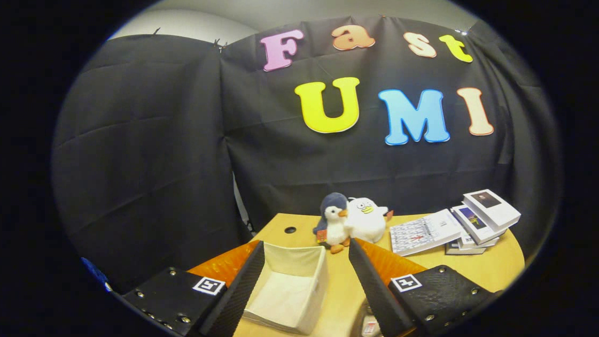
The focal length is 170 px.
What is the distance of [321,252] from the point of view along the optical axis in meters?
0.354

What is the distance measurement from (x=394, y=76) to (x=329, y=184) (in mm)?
735

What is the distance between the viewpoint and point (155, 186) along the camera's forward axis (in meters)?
0.590

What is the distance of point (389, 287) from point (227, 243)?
1108 mm

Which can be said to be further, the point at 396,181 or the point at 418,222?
the point at 396,181

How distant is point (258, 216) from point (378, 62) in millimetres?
1298

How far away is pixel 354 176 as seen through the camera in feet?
2.789

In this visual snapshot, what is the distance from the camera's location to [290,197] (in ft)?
3.256

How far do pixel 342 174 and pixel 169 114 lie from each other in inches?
36.88

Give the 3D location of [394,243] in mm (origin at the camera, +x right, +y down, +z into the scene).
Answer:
(314, 284, 473)

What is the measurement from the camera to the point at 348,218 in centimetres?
55.1

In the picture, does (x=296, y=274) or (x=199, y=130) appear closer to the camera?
(x=296, y=274)

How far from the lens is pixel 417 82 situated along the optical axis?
618 millimetres

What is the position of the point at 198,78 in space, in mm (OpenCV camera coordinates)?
(-572, -584, 739)

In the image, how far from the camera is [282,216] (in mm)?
891

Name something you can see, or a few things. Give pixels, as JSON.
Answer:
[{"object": "desk", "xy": [494, 268]}]

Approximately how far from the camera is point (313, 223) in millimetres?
760

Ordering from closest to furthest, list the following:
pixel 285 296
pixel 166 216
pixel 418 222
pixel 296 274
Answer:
1. pixel 285 296
2. pixel 296 274
3. pixel 418 222
4. pixel 166 216
